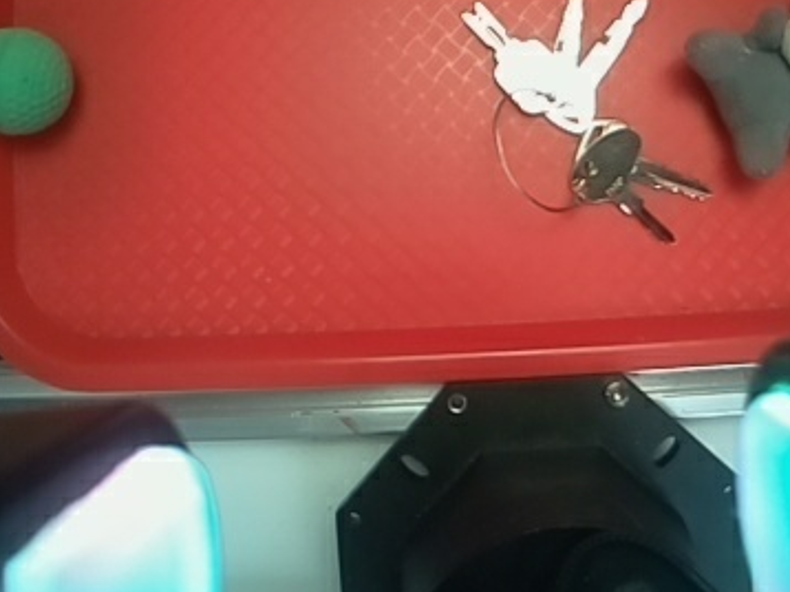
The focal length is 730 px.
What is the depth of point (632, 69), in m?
0.293
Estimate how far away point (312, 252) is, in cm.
28.7
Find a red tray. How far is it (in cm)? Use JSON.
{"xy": [367, 312], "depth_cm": 28.6}
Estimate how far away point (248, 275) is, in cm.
28.6
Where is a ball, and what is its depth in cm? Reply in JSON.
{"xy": [16, 80], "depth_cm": 25.1}
